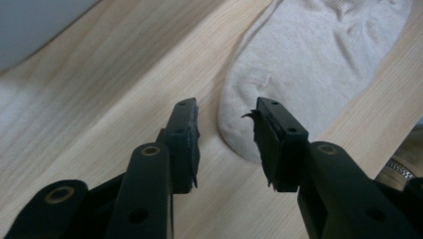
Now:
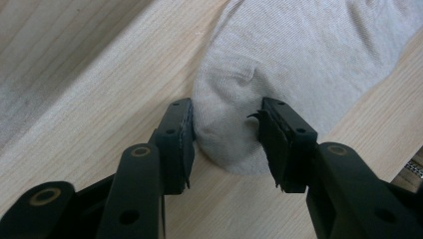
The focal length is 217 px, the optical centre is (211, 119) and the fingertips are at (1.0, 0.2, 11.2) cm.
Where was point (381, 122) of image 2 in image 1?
[366, 124]
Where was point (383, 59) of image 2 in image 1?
[362, 74]
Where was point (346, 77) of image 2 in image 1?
[336, 87]
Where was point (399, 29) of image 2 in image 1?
[372, 52]
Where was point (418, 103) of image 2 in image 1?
[394, 109]
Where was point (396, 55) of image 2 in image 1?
[372, 71]
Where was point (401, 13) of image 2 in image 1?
[373, 41]
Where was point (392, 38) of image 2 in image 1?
[368, 59]
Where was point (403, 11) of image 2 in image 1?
[375, 40]
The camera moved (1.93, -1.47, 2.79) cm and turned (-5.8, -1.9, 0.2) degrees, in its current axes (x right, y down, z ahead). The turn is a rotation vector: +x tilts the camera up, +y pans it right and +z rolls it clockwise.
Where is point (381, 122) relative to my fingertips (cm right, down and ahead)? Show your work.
In image 1: (366, 124)
Lens distortion: small
Without the rotation = (366, 124) rotated by (5.8, 1.9, -0.2) degrees = (378, 101)
Shift in y = 101 − 122 = -21 px
Pixels from centre = 101 − 119 = -18 px
Depth = (focal length × move down − pixels from centre × move ahead) ÷ shift = (217 × (-1.47) − (-18) × 2.79) ÷ (-21) = (-318.99 − (-50.22)) ÷ (-21) = -268.77 ÷ (-21) = 12.8 cm
Right of the camera = (x − centre x) × depth ÷ focal length = (381 − 211) × 12.8 ÷ 217 = 10.0 cm
Down from the camera = (y − centre y) × depth ÷ focal length = (122 − 119) × 12.8 ÷ 217 = 0.2 cm
From the fingertips = (right, down, depth) − fingertips = (10.0, 0.2, 12.8) − (1.0, 0.2, 11.2) = (9.0, 0.0, 1.6) cm
Between the fingers? no
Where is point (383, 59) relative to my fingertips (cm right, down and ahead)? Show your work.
In image 1: (362, 74)
Lens distortion: small, but the parallax is too slight for a reliable depth
Estimated depth ≈ 10.9 cm
Right of the camera = (x − centre x) × depth ÷ focal length = (383 − 211) × 10.9 ÷ 217 = 8.6 cm
Down from the camera = (y − centre y) × depth ÷ focal length = (59 − 119) × 10.9 ÷ 217 = -3.0 cm
From the fingertips = (right, down, depth) − fingertips = (8.6, -3.0, 10.9) − (1.0, 0.2, 11.2) = (7.6, -3.2, -0.3) cm
Between the fingers? no
